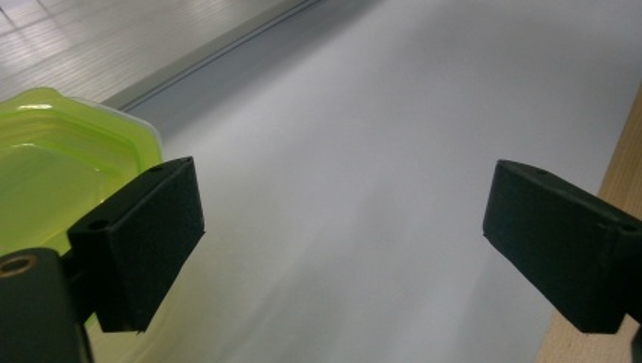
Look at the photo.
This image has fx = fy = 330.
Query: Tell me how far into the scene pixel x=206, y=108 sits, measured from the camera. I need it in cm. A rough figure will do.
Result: 21 centimeters
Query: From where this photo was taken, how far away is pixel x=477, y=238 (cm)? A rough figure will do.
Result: 16 centimeters
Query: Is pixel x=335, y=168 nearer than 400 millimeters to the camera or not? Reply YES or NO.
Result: YES
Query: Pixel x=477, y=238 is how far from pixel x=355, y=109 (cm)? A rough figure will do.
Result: 11 centimeters
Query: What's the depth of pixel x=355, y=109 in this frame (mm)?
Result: 212 millimeters
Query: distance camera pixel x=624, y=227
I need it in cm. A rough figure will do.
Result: 6 centimeters
